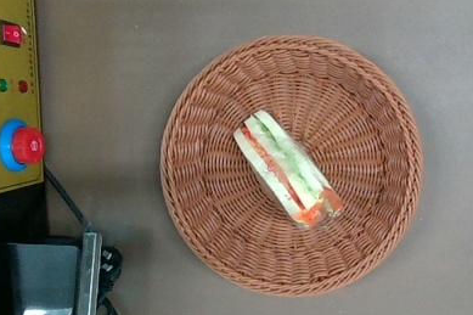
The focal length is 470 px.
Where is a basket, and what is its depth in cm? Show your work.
Position in the image: (327, 95)
Opposite edges: (161, 166), (421, 166)
Size in pixels = 421 - 161 = 260 px
Actual size ~ 29.1 cm
Depth = focal length * actual size / size in pixels = 470 * 29.1 / 260 = 52.6 cm
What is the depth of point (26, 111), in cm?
53.8
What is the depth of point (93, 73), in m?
0.572
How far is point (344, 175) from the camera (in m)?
0.568
